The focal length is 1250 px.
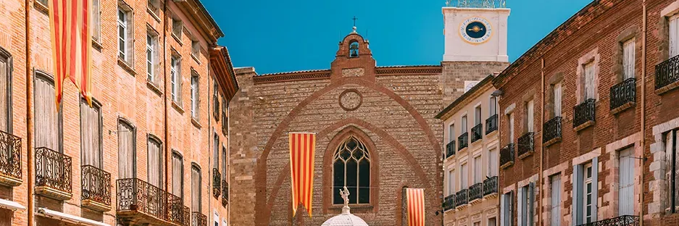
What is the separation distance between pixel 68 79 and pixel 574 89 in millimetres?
16572

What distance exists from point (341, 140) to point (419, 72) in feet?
18.2

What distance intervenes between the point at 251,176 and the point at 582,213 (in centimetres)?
3525

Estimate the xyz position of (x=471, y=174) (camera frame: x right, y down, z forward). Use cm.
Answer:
(529, 246, 5037)

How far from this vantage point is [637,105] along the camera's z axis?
29.3 metres

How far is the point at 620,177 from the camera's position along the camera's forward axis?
30527mm

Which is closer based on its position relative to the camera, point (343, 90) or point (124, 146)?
point (124, 146)

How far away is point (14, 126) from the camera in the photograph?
66.9ft

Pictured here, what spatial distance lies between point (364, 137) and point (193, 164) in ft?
101

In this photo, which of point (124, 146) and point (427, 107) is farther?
point (427, 107)

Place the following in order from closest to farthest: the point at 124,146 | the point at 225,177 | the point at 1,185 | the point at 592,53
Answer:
1. the point at 1,185
2. the point at 124,146
3. the point at 592,53
4. the point at 225,177

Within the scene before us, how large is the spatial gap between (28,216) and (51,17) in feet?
11.6

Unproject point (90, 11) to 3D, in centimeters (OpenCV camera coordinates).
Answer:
(-418, -171, 2077)

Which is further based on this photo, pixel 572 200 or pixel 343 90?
pixel 343 90

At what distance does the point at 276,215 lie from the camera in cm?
6610

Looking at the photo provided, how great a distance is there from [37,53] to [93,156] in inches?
145

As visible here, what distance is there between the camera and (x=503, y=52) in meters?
66.5

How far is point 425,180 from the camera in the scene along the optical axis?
65589mm

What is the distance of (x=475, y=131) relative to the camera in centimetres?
4871

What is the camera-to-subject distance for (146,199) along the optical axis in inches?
1112

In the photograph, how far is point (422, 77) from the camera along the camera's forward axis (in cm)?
6686

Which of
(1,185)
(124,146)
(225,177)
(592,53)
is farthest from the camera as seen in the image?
(225,177)

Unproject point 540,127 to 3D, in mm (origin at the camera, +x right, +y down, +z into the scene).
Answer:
(6052, 446, 37908)
